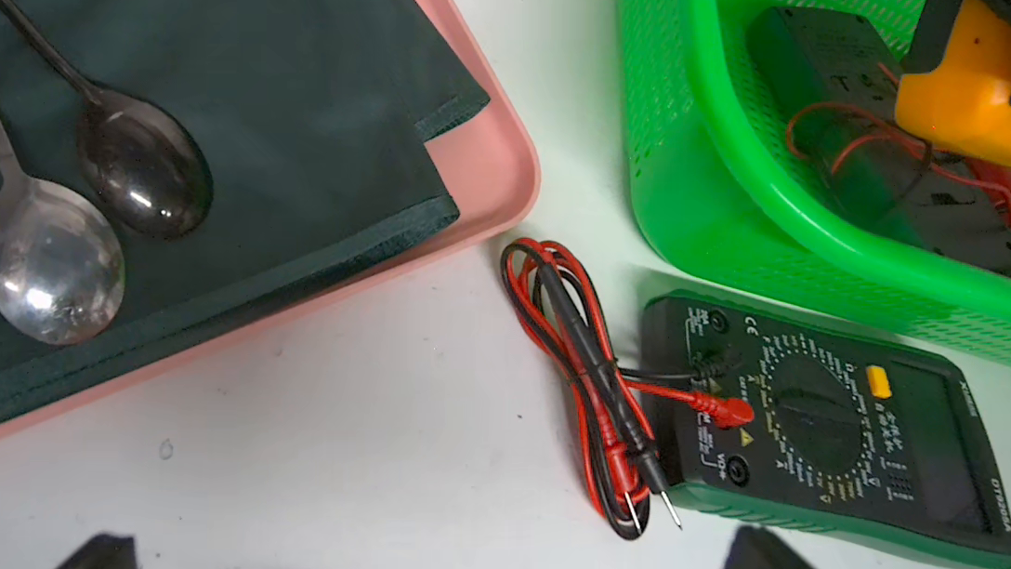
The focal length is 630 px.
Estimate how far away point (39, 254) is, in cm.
19.6
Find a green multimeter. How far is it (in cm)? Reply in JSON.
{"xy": [863, 456], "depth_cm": 25.4}
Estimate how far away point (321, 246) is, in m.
0.23
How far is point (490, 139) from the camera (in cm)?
29.1
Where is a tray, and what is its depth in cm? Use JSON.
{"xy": [491, 174], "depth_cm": 28.3}
